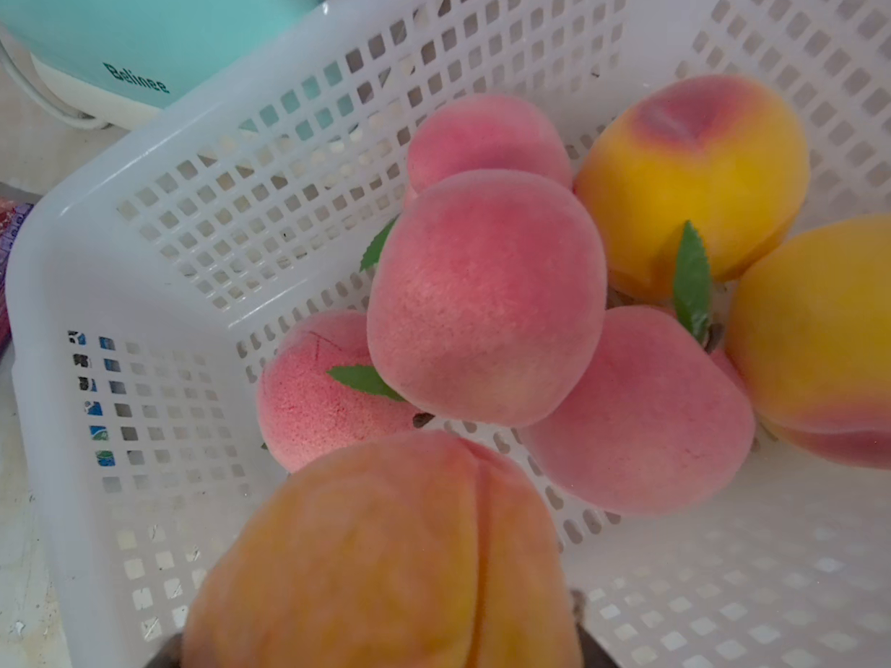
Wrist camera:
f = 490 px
the heaped peaches grip opening:
70 mm.
closest between the heaped peaches and the wrinkled orange peach:
The wrinkled orange peach.
